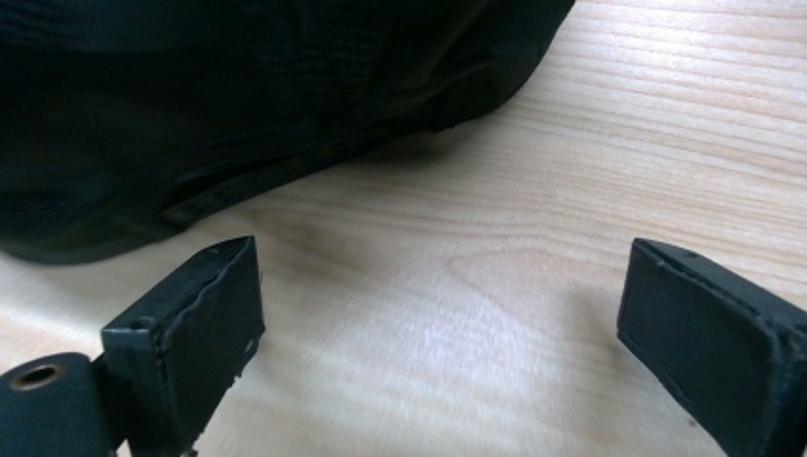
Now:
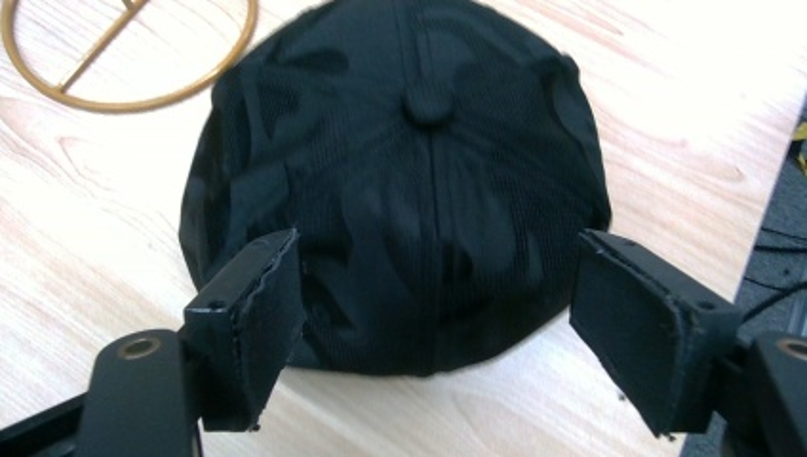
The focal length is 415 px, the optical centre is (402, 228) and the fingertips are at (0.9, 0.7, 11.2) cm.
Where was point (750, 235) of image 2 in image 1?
out of view
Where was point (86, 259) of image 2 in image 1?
out of view
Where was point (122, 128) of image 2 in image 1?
out of view
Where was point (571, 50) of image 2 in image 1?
out of view
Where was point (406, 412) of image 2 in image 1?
[405, 331]
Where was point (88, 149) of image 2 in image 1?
out of view
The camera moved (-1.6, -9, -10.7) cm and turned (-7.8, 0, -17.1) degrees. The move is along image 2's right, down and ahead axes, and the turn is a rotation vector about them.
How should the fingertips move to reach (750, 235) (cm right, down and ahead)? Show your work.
Match in image 1: out of view, so can't triangulate
Estimated depth ≈ 26.9 cm
Right of the camera ≈ 22.8 cm
Down from the camera ≈ 0.5 cm
From the fingertips = (right, down, depth) - fingertips = (22.8, 0.5, 26.9) - (0.9, 0.7, 11.2) = (21.9, -0.2, 15.7) cm
Between the fingers? no
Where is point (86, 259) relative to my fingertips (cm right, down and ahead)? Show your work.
Match in image 1: out of view, so can't triangulate
Estimated depth ≈ 23.3 cm
Right of the camera ≈ -17.9 cm
Down from the camera ≈ 1.8 cm
From the fingertips = (right, down, depth) - fingertips = (-17.9, 1.8, 23.3) - (0.9, 0.7, 11.2) = (-18.8, 1.1, 12.1) cm
Between the fingers? no
